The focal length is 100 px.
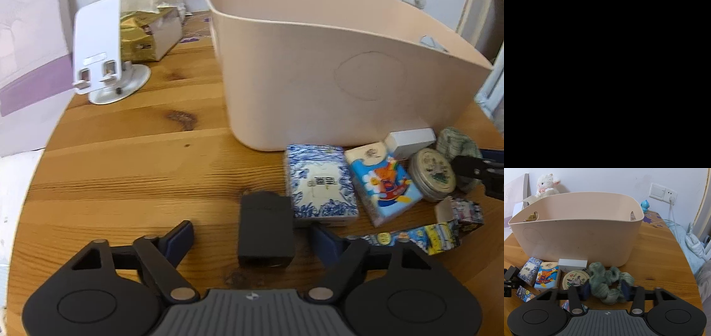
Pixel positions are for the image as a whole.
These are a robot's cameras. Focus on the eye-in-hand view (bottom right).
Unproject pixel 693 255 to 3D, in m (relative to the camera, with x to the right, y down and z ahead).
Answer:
(0.437, 0.011, 0.382)

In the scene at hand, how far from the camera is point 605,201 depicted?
0.944ft

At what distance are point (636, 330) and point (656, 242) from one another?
31.3cm

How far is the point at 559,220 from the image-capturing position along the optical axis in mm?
123

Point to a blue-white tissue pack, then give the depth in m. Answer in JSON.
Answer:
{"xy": [530, 270], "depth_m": 0.171}

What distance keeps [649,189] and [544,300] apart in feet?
2.041

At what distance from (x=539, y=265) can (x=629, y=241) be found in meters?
0.191

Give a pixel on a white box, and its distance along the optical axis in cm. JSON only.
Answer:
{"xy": [572, 264], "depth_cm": 18.1}

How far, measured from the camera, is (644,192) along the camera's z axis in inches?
18.70

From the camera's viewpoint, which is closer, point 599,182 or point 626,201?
point 626,201

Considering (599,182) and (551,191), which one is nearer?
(551,191)

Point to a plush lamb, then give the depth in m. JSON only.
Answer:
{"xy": [546, 185], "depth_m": 0.377}

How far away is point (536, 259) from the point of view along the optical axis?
0.193 metres

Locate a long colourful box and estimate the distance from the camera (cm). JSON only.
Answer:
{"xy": [525, 294], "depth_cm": 13.1}

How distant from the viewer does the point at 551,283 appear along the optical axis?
0.514 feet

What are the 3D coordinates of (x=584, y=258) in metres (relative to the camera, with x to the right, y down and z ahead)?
(-0.042, 0.012, 0.186)

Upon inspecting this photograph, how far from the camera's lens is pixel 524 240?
159 mm

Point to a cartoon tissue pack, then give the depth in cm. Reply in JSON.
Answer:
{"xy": [546, 275], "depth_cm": 16.7}

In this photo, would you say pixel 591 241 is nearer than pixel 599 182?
Yes

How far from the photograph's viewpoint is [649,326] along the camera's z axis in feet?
0.133

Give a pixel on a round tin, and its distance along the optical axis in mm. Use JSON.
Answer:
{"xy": [576, 279], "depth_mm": 170}

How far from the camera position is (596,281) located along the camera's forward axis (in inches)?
5.62

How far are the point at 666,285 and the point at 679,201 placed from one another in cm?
56.9
